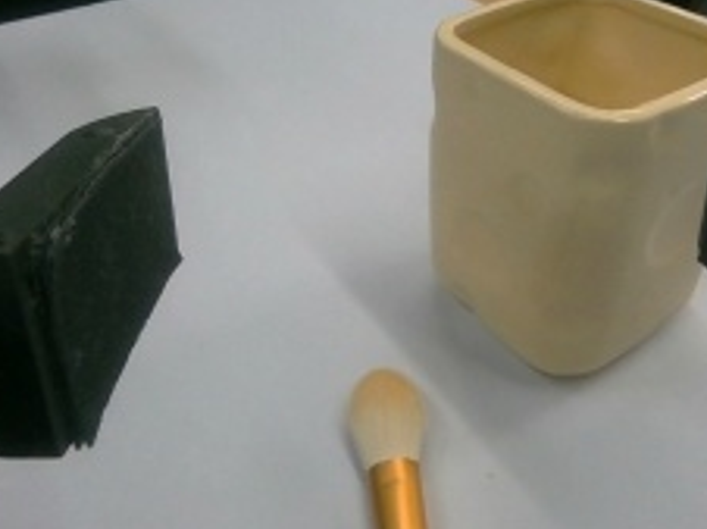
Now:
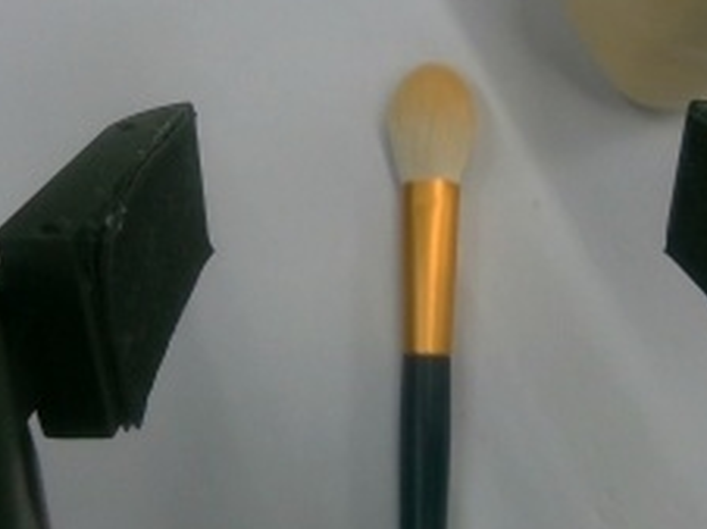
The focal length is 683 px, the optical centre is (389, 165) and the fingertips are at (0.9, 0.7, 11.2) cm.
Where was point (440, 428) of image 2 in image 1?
out of view
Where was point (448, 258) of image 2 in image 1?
out of view
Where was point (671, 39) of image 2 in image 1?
[553, 303]
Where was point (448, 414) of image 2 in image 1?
out of view
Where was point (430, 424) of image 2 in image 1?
out of view
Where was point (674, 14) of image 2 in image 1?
[547, 281]
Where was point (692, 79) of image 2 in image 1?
[585, 340]
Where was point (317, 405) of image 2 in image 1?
out of view
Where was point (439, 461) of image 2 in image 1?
out of view
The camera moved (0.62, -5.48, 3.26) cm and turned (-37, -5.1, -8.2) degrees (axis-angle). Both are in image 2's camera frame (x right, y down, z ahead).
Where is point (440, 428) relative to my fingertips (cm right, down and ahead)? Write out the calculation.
Match in image 1: out of view, so can't triangulate
Estimated depth ≈ 16.5 cm
Right of the camera = (x − centre x) × depth ÷ focal length = (440 − 389) × 16.5 ÷ 683 = 1.2 cm
Down from the camera = (y − centre y) × depth ÷ focal length = (428 − 165) × 16.5 ÷ 683 = 6.4 cm
Offset = (right, down, depth) − fingertips = (1.2, 6.4, 16.5) − (0.9, 0.7, 11.2) = (0.3, 5.7, 5.3) cm
Between the fingers? no
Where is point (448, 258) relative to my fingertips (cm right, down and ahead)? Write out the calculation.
Match in image 1: out of view, so can't triangulate
Estimated depth ≈ 17.8 cm
Right of the camera = (x − centre x) × depth ÷ focal length = (448 − 389) × 17.8 ÷ 683 = 1.5 cm
Down from the camera = (y − centre y) × depth ÷ focal length = (258 − 165) × 17.8 ÷ 683 = 2.4 cm
Offset = (right, down, depth) − fingertips = (1.5, 2.4, 17.8) − (0.9, 0.7, 11.2) = (0.6, 1.7, 6.6) cm
Between the fingers? no
